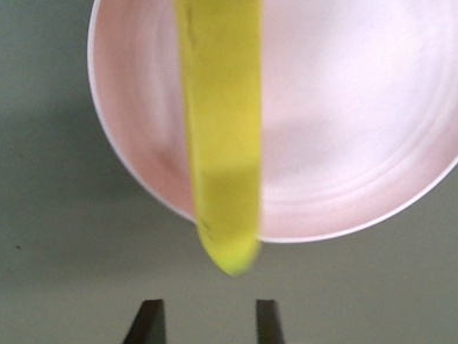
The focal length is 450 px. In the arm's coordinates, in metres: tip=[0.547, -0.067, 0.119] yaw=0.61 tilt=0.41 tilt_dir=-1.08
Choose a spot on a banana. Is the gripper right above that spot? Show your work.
Banana: at (219, 67)
Spot straight below the gripper: (220, 230)
Gap right in the image ≈ 0.003 m
Gap up in the image ≈ 0.082 m
Image right, in the arm's axes = (cos(yaw), sin(yaw)) = (cos(0.61), sin(0.61)) = (0.820, 0.573)
Image up, in the arm's axes = (-sin(yaw), cos(yaw)) = (-0.573, 0.820)
Move = gap right * image right + gap up * image up = 0.003 * (0.820, 0.573) + 0.082 * (-0.573, 0.820) = (-0.045, 0.069) m
New position = tip + move = (0.547, -0.067) + (-0.045, 0.069) = (0.502, 0.002) m
Length of the move = sqrt((-0.045)^2 + 0.069^2) = 0.082 m
Lined up (within 0.02 m)? 0.082 >= 0.02, so no
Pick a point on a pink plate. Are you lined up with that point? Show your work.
Pink plate: at (387, 55)
Spot straight below the gripper: (220, 230)
Gap right in the image ≈ 0.082 m
Gap up in the image ≈ 0.066 m
Image right, in the arm's axes = (cos(yaw), sin(yaw)) = (cos(0.61), sin(0.61)) = (0.820, 0.573)
Image up, in the arm's axes = (-sin(yaw), cos(yaw)) = (-0.573, 0.820)
Move = gap right * image right + gap up * image up = 0.082 * (0.820, 0.573) + 0.066 * (-0.573, 0.820) = (0.029, 0.101) m
New position = tip + move = (0.547, -0.067) + (0.029, 0.101) = (0.576, 0.034) m
Length of the move = sqrt(0.029^2 + 0.101^2) = 0.105 m
Lined up (within 0.02 m)? 0.105 >= 0.02, so no
